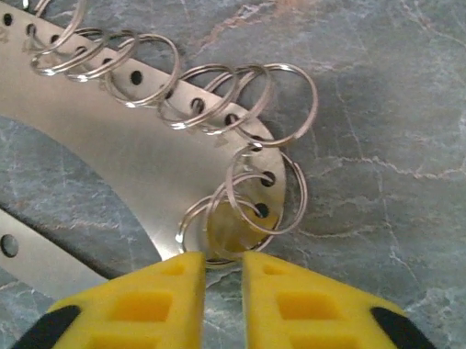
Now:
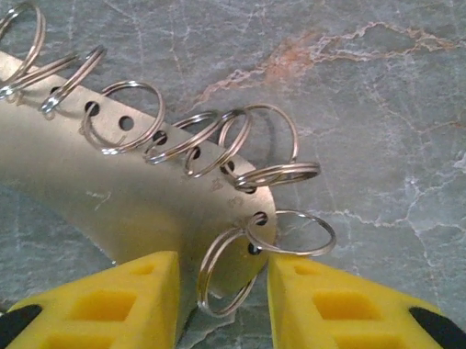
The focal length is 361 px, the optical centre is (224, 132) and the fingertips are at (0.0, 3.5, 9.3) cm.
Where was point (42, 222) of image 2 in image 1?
[80, 164]
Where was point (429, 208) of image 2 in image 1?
out of view
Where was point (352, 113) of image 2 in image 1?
[384, 40]
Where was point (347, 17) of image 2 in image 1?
out of view
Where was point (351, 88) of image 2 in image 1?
[383, 10]
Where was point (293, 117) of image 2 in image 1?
[309, 52]
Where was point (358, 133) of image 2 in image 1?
[391, 64]
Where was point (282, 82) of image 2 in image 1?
[295, 12]
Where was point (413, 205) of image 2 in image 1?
out of view
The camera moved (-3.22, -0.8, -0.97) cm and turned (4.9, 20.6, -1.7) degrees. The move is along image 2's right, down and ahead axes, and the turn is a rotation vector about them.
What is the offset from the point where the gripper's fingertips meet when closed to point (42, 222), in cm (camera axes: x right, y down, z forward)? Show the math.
Match in image 1: (80, 164)
Lens distortion: small
With the camera's turn undone = (80, 164) rotated by (-4.9, -20.6, 1.7) degrees = (-110, 201)
Parallax in x = -110 - 42 = -152 px
Pixels from centre = -110 - 224 = -334 px
Depth = (focal length * move right - pixels from centre * move ahead) / parallax = (361 * (-3.22) - (-334) * (-0.97)) / (-152) = (-1162.42 - 323.98) / (-152) = -1486.4 / (-152) = 9.8 cm
Right of the camera = (x - centre x) * depth / focal length = (42 - 224) * 9.8 / 361 = -4.9 cm
Down from the camera = (y - centre y) * depth / focal length = (222 - 132) * 9.8 / 361 = 2.4 cm
From the fingertips = (right, down, depth) - fingertips = (-4.9, 2.4, 9.8) - (0.0, 3.5, 9.3) = (-4.9, -1.1, 0.5) cm
Between the fingers? maybe
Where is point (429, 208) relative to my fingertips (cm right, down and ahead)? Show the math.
Match in image 1: out of view, so can't triangulate
Depth ~ 10.8 cm
Right of the camera = (x - centre x) * depth / focal length = (429 - 224) * 10.8 / 361 = 6.1 cm
Down from the camera = (y - centre y) * depth / focal length = (208 - 132) * 10.8 / 361 = 2.3 cm
From the fingertips = (right, down, depth) - fingertips = (6.1, 2.3, 10.8) - (0.0, 3.5, 9.3) = (6.1, -1.2, 1.5) cm
Between the fingers? no
